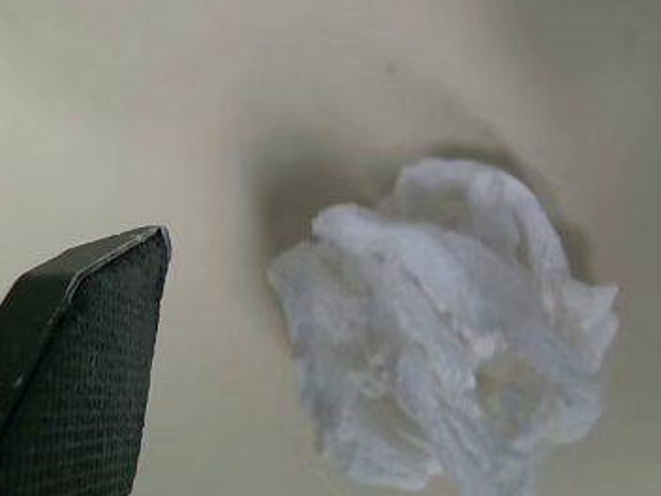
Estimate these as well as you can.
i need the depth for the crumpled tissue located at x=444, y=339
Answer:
It's roughly 11.9 cm from the lens.
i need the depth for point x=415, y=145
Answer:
It's roughly 13.5 cm from the lens.
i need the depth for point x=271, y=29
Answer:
It's roughly 13.5 cm from the lens.
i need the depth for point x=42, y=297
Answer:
It's roughly 7.1 cm from the lens.
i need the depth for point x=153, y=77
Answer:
It's roughly 13.4 cm from the lens.
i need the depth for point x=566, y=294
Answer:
It's roughly 12.7 cm from the lens.
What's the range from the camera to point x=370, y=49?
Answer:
It's 13.5 cm away.
